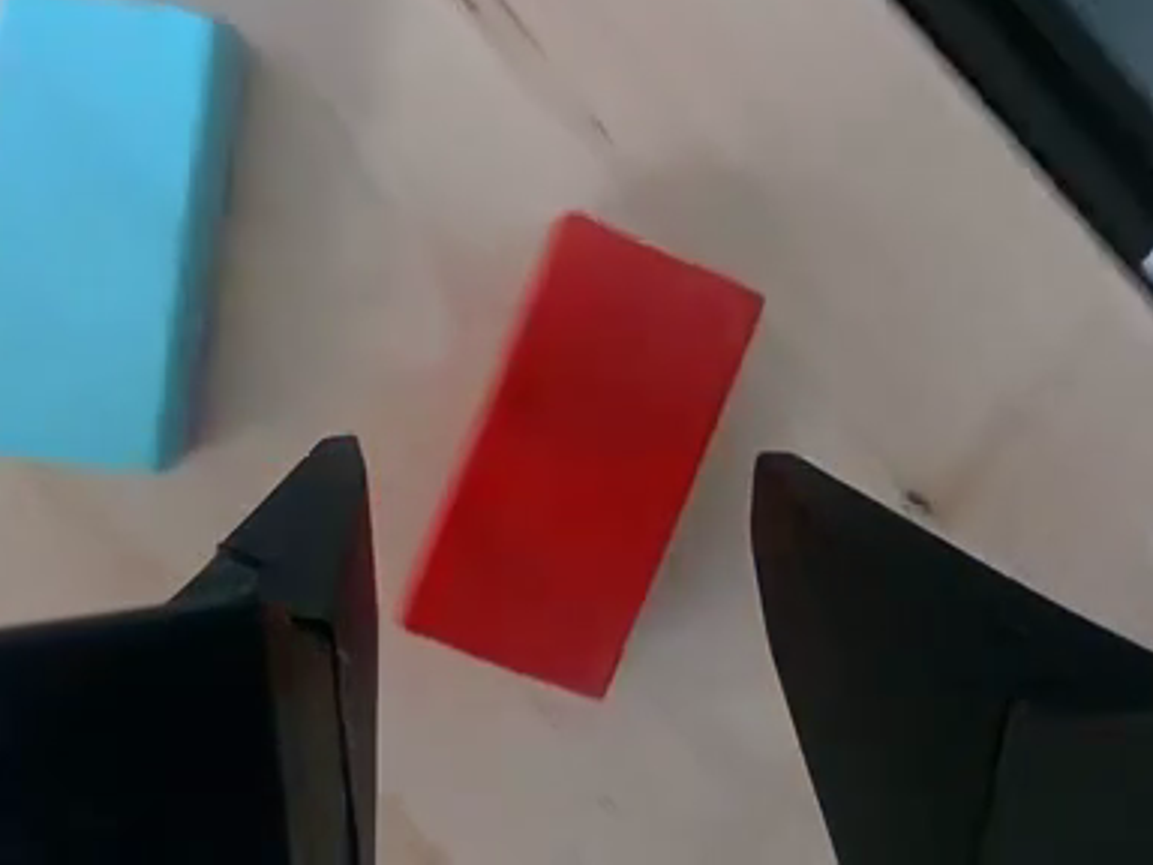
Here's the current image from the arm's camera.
[request] If the red block located at (641, 322) is towed to the right on screen, is it being pulled toward the teal block located at (112, 88)?
[reply] no
[request] Cutting a strip off one side of this photo to lose the teal block located at (112, 88) but keep the red block located at (641, 322), which side should I cut, right or left?
[reply] left
